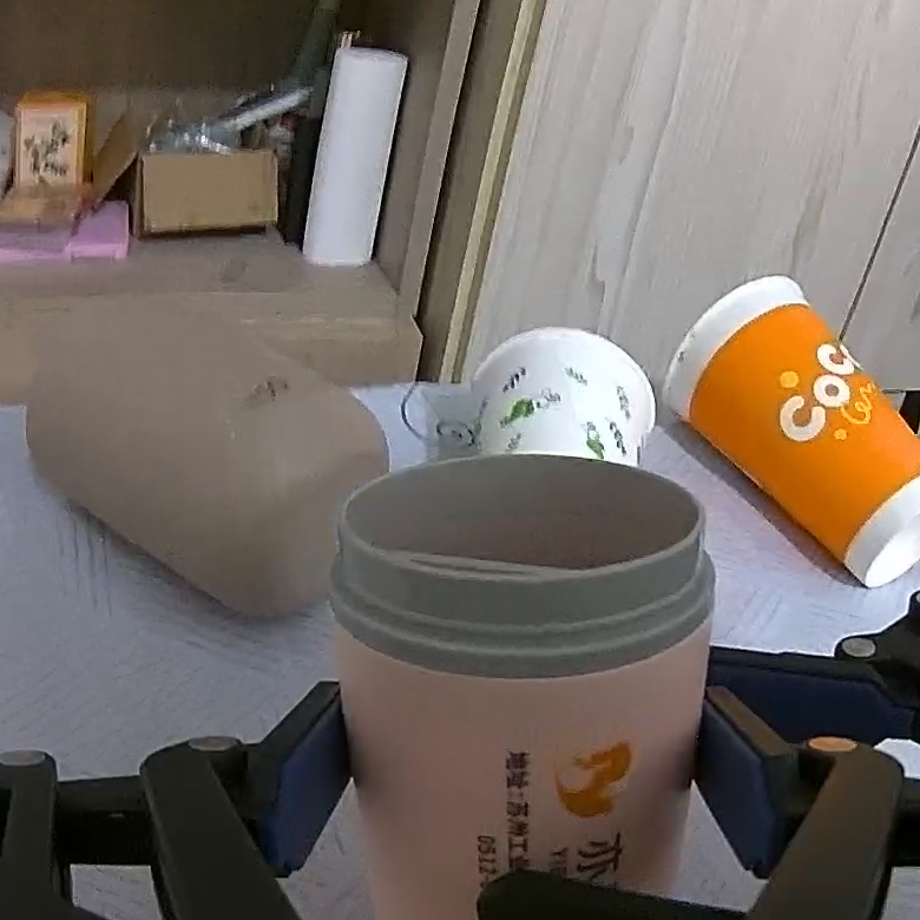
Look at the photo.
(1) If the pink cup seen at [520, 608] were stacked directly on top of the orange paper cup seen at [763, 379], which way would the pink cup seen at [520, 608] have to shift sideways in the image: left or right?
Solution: right
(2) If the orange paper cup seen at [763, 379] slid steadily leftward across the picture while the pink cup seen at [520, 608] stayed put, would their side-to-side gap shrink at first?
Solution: yes
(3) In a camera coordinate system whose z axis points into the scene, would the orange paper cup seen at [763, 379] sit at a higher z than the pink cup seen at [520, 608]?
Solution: yes
